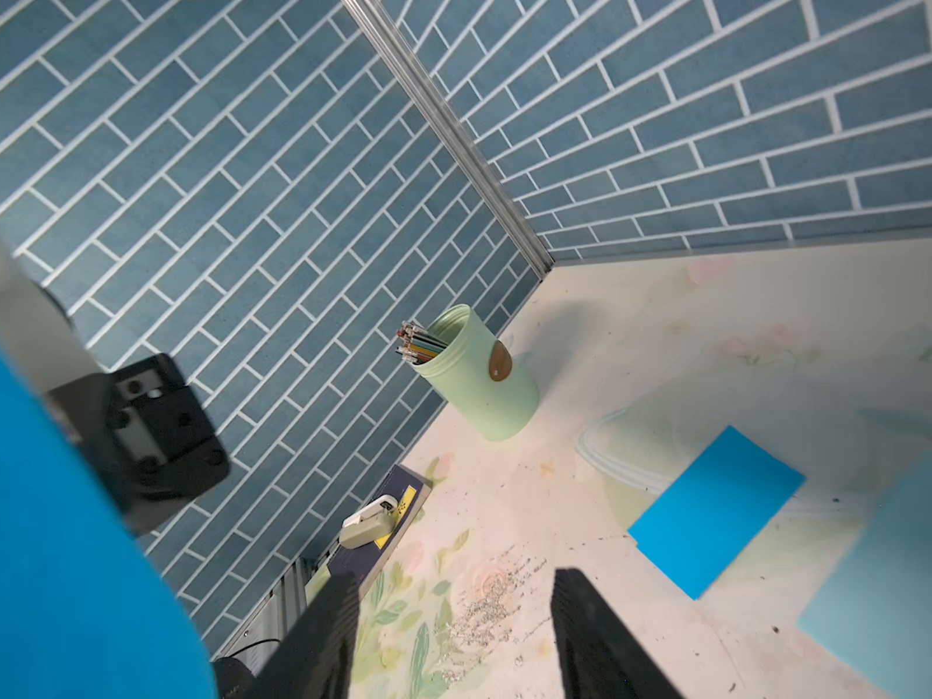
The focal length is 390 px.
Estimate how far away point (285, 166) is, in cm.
62.3
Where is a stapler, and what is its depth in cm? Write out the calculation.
Position in the image: (369, 520)
Opposite edges: (339, 542), (398, 508)
Size in the image = √((398 − 339)² + (542 − 508)²) = 68 px
Actual size ≈ 10.3 cm
Distance from the camera = focal length × actual size ÷ size in the image = 390 × 10.3 ÷ 68 = 59.1 cm
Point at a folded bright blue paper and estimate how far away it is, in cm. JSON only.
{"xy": [717, 511], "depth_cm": 30.6}
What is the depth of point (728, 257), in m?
0.478
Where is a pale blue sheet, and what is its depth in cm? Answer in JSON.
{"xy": [908, 575], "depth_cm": 22.9}
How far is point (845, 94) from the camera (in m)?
0.337
